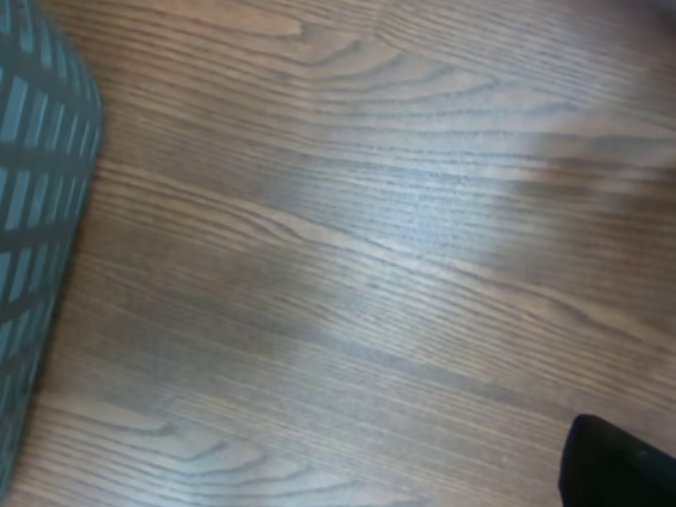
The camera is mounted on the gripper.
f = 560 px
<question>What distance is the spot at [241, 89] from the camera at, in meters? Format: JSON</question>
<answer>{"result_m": 0.361}</answer>
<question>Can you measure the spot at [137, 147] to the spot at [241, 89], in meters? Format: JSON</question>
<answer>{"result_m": 0.080}</answer>
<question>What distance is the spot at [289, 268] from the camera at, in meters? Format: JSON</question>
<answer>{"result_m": 0.372}</answer>
